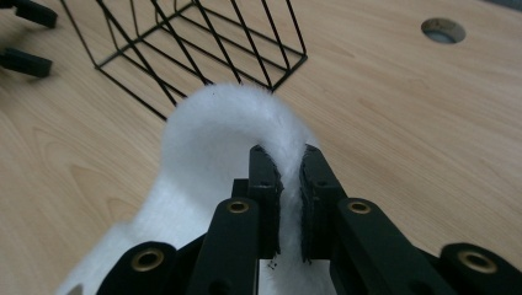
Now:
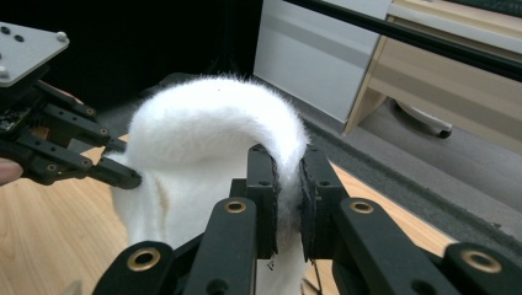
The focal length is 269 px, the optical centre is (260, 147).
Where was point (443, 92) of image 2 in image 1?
out of view
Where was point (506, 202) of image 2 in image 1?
out of view
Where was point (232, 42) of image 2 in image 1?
out of view
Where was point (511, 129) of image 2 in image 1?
out of view
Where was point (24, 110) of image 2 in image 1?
out of view
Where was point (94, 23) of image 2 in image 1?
out of view
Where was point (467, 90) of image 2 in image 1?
out of view
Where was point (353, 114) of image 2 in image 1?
out of view
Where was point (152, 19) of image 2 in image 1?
out of view
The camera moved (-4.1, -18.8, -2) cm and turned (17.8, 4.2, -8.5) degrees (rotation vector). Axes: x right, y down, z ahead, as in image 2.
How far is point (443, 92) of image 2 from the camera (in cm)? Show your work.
Match in image 1: out of view, so can't triangulate
Depth: about 115.7 cm
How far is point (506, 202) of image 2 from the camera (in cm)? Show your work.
Match in image 1: out of view, so can't triangulate
Depth: about 130.5 cm
